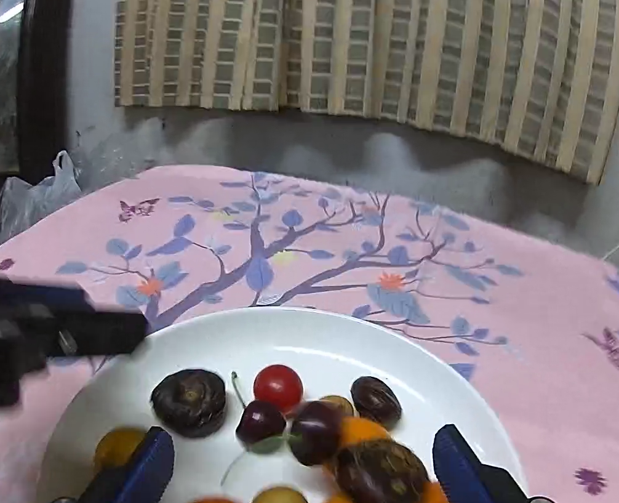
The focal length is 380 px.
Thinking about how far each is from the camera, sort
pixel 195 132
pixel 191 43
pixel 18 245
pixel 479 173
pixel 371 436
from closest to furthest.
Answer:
pixel 371 436 < pixel 18 245 < pixel 479 173 < pixel 191 43 < pixel 195 132

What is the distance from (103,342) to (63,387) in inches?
6.52

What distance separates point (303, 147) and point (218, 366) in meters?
0.888

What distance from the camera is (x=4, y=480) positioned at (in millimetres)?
143

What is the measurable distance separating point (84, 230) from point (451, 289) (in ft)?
1.450

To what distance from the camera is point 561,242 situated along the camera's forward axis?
2.850 ft

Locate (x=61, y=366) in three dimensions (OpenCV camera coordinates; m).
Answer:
(-0.191, 0.078, 0.235)

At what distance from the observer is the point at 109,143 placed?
3.603 ft

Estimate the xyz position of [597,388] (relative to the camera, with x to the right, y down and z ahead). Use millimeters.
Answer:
(260, 105, 250)

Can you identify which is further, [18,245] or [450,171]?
[450,171]

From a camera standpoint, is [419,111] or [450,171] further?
[450,171]

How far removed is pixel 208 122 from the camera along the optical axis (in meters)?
1.109

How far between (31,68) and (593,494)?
1.744 metres

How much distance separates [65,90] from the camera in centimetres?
124.8

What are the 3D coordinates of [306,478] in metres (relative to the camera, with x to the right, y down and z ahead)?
(-0.002, 0.120, 0.176)

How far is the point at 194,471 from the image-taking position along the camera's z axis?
17.3cm

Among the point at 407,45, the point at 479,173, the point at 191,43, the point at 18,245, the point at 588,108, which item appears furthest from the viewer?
the point at 191,43

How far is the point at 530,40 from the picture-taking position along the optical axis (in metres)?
0.614

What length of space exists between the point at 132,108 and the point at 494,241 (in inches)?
48.22

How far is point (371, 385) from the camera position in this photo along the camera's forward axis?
21.0cm

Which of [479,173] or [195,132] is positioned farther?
[195,132]

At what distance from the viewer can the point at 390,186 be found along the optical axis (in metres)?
1.001

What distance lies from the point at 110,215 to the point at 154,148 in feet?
2.799
